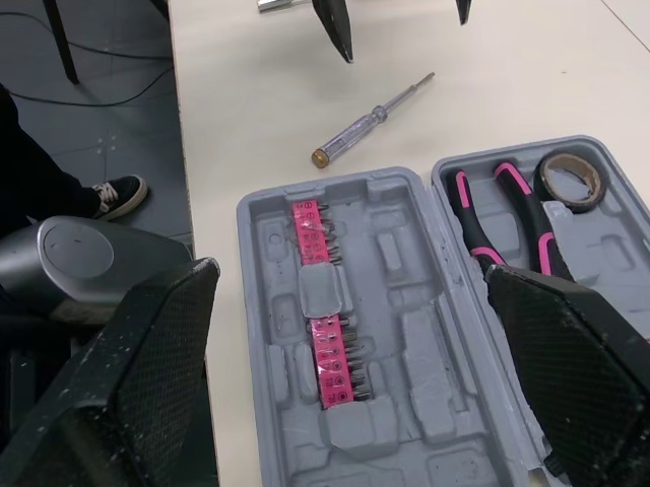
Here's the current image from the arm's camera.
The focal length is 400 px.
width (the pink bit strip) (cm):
1.6
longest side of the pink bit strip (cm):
4.5
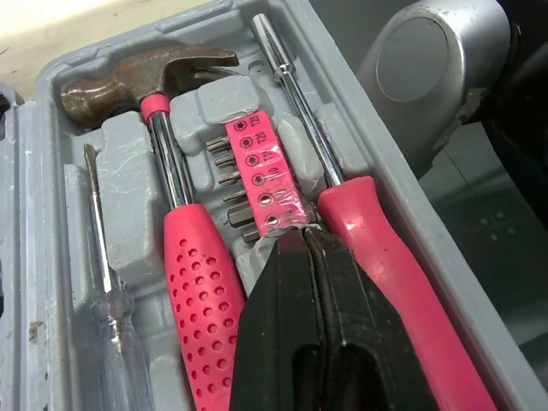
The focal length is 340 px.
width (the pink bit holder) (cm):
1.5
